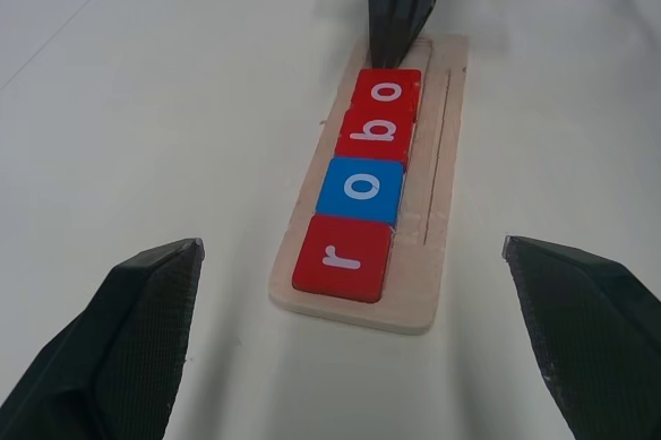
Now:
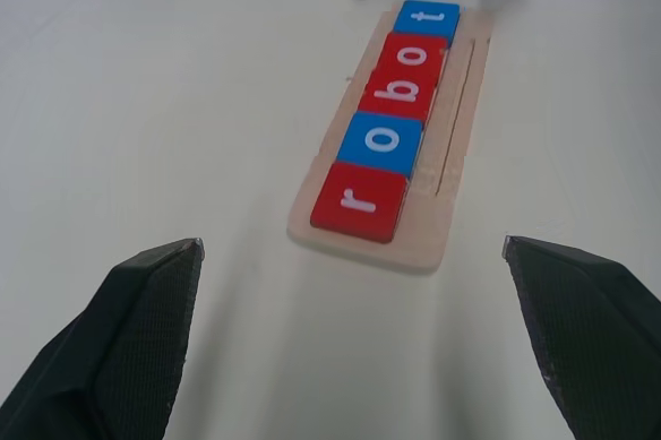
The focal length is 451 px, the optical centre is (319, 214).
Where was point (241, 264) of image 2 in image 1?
[223, 335]
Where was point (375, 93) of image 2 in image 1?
[351, 135]
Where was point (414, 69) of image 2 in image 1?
[390, 106]
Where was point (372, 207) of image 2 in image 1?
[357, 264]
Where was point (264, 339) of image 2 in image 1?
[251, 421]
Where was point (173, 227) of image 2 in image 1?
hidden
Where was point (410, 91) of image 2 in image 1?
[387, 130]
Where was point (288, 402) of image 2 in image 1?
out of view
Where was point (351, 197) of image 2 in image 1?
[333, 254]
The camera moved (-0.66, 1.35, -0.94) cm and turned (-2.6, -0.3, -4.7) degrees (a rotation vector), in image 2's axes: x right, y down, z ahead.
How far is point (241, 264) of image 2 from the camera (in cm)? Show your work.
Same point in image 1: (223, 335)
Lens distortion: small
Without the rotation = (223, 335) rotated by (2.6, 0.3, 4.7) degrees = (218, 305)
Disparity in y = 305 - 264 = 41 px
Pixels from centre = 305 - 214 = 91 px
Depth = (focal length * move down - pixels from centre * move ahead) / disparity = (451 * 1.35 - 91 * (-0.94)) / 41 = (608.85 - (-85.54)) / 41 = 694.39 / 41 = 16.9 cm
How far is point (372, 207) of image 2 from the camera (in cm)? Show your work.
Same point in image 1: (357, 264)
Lens distortion: small
Without the rotation = (357, 264) rotated by (2.6, 0.3, 4.7) degrees = (356, 246)
Disparity in y = 246 - 207 = 39 px
Pixels from centre = 246 - 214 = 32 px
Depth = (focal length * move down - pixels from centre * move ahead) / disparity = (451 * 1.35 - 32 * (-0.94)) / 39 = (608.85 - (-30.08)) / 39 = 638.93 / 39 = 16.4 cm
